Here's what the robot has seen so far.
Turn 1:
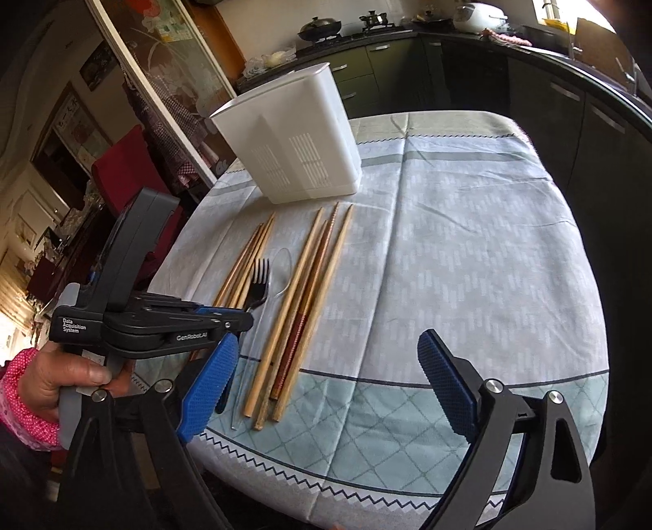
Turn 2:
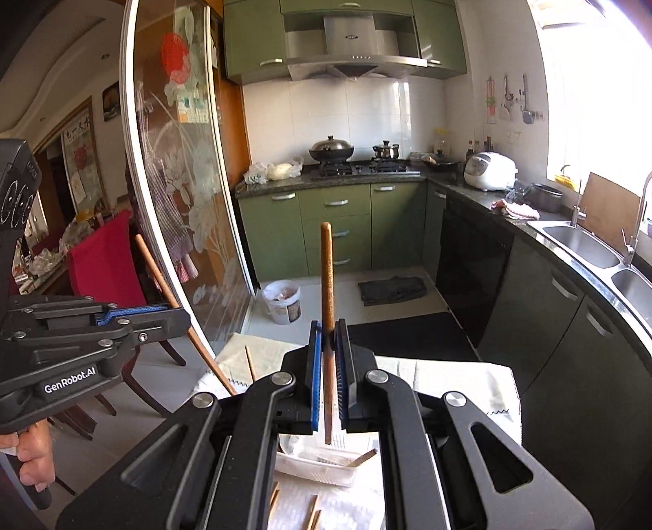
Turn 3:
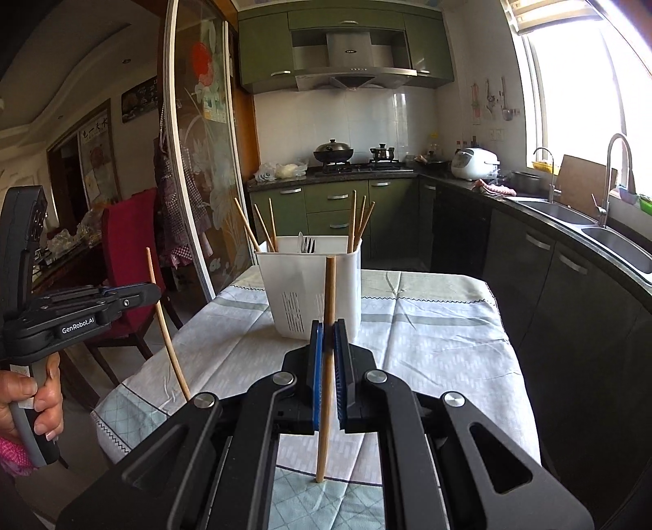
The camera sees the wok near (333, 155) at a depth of 181.5 cm.
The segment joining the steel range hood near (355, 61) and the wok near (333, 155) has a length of 86.7 cm.
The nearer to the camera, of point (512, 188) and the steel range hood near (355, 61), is point (512, 188).
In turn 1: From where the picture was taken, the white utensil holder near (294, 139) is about 24.8 cm away.
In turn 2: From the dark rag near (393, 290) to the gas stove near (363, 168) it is 90.5 cm.
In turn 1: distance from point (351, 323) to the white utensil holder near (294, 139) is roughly 20.0 cm
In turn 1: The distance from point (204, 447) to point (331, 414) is 13.5 cm.
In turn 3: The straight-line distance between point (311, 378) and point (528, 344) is 107.4 cm.
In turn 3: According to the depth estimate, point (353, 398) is 7.3 cm from the camera.
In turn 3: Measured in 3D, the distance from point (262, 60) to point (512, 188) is 197.2 cm.
